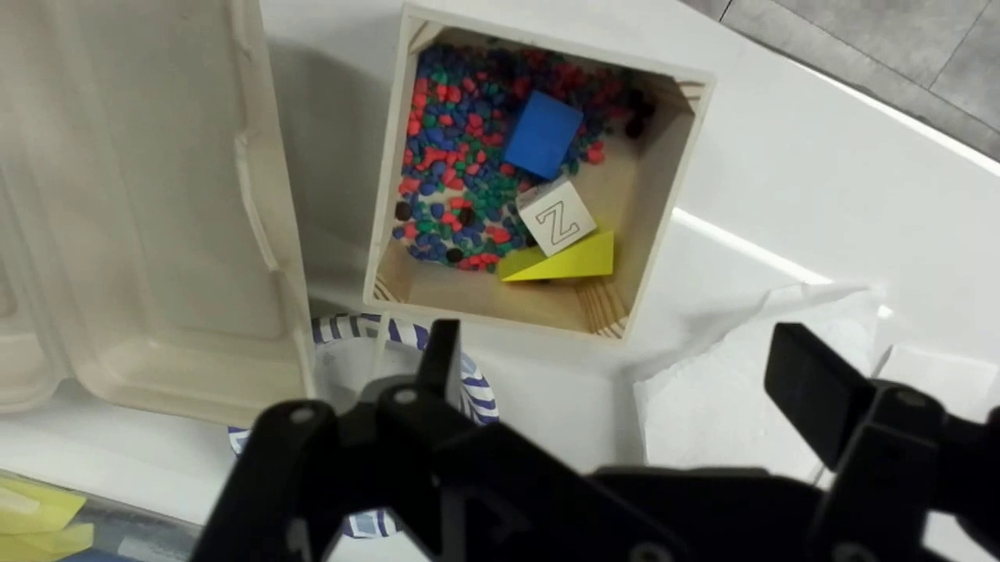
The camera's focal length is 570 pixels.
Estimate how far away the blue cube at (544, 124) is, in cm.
27.0
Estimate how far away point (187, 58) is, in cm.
24.8
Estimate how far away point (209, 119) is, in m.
0.256
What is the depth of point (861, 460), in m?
0.089
